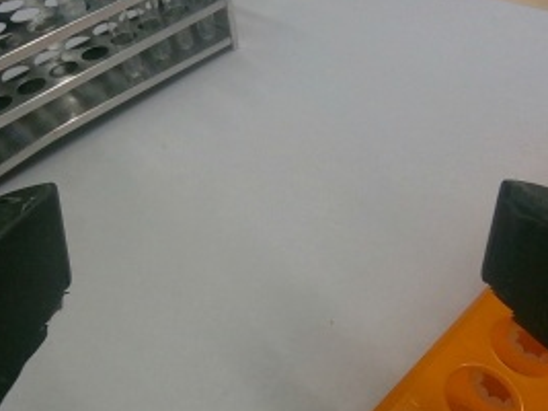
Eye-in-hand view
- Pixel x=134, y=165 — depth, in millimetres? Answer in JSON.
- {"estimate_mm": 273}
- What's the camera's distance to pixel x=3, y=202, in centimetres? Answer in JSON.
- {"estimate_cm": 7.7}
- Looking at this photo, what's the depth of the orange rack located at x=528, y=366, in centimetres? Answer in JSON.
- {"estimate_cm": 13.1}
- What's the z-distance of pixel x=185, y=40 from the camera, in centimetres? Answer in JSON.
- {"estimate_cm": 32.4}
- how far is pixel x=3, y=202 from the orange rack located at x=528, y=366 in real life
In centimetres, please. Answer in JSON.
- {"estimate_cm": 14.0}
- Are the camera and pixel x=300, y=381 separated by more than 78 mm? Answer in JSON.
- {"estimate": true}
